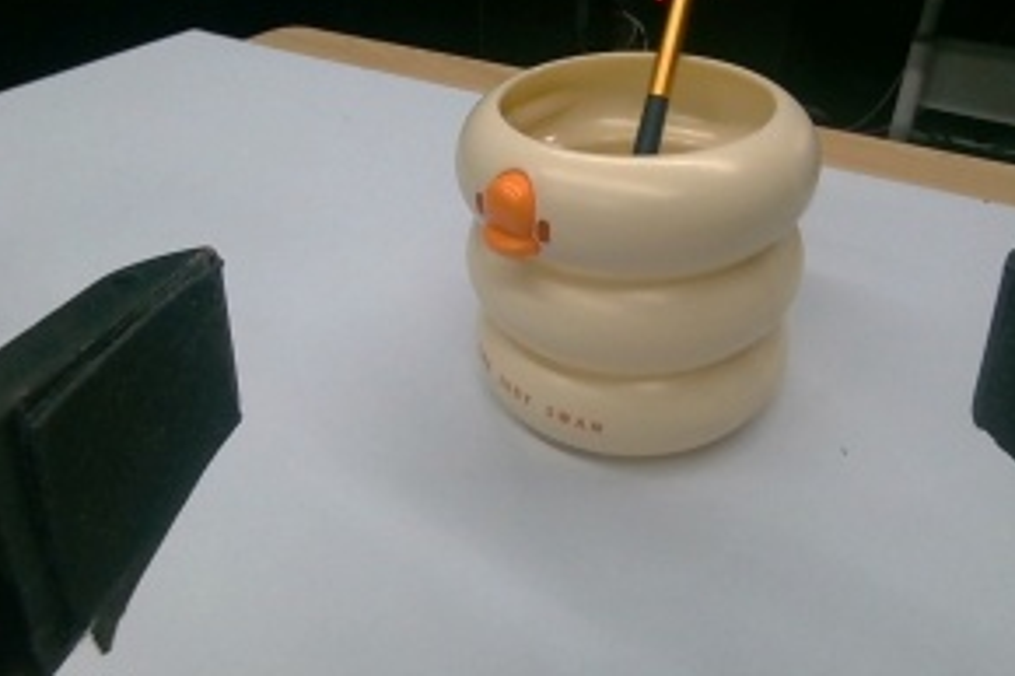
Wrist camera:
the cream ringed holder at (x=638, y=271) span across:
0.10 m.
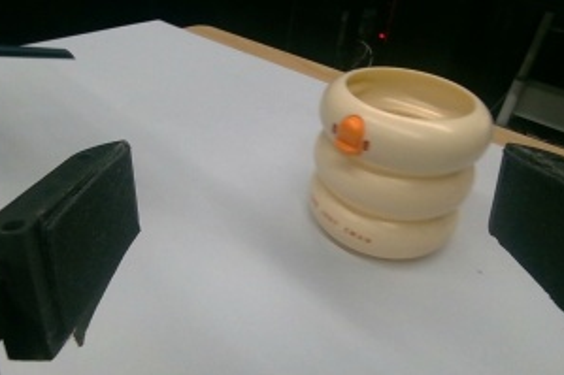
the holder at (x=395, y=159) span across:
0.10 m.
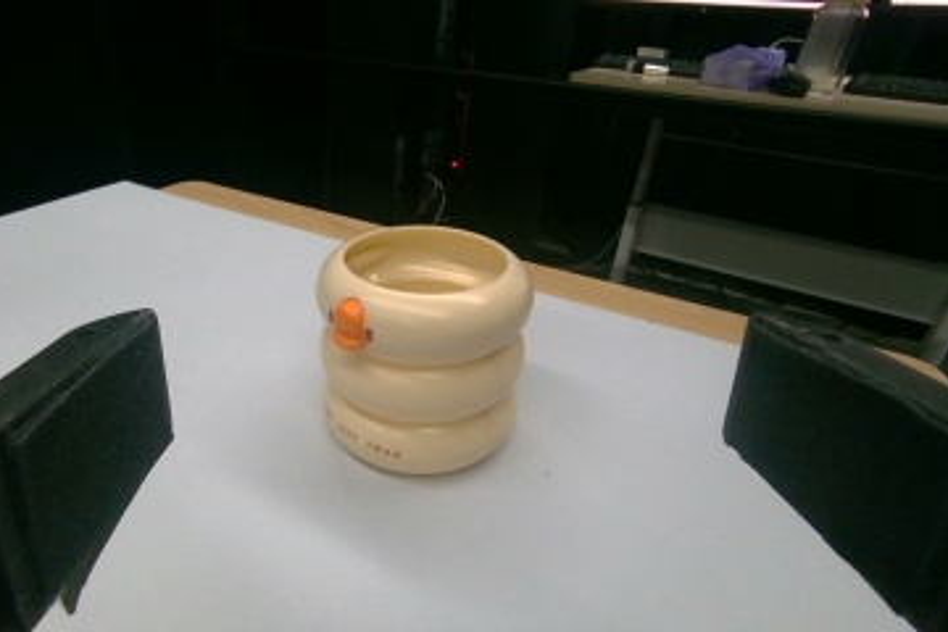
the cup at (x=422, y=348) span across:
0.09 m.
